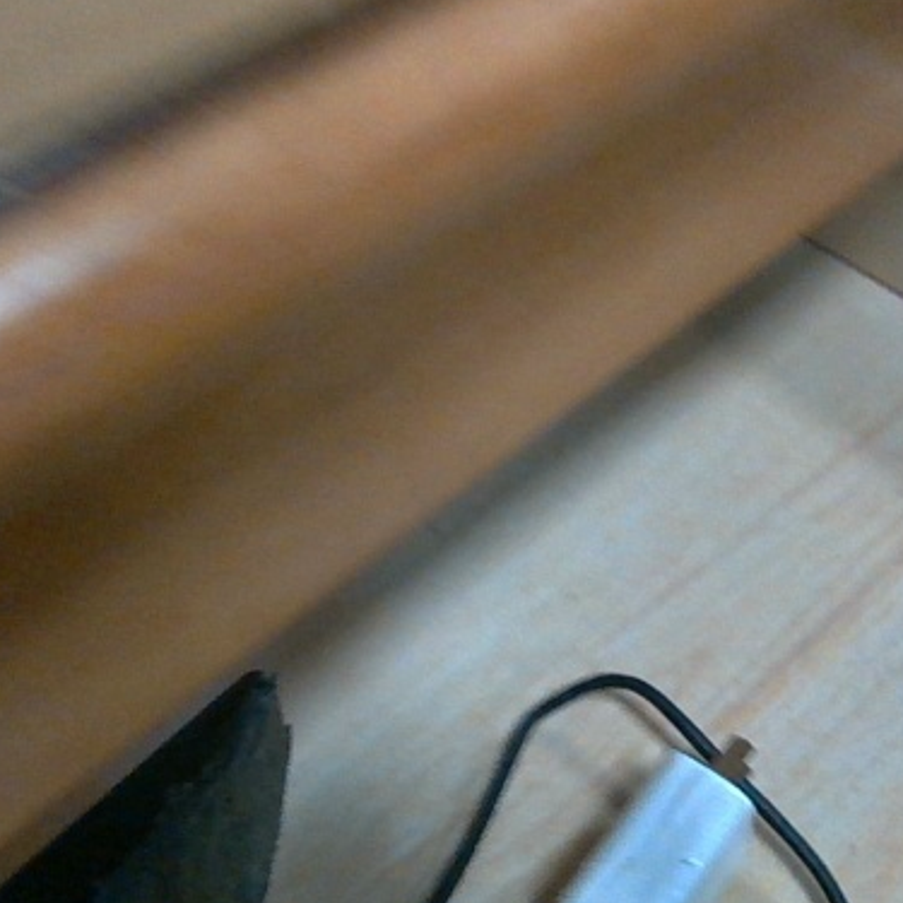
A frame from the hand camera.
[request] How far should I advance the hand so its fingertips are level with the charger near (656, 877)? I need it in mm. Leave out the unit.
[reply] 69
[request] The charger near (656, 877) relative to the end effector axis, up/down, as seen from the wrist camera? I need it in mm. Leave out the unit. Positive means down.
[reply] 112
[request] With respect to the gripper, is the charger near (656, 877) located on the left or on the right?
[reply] right
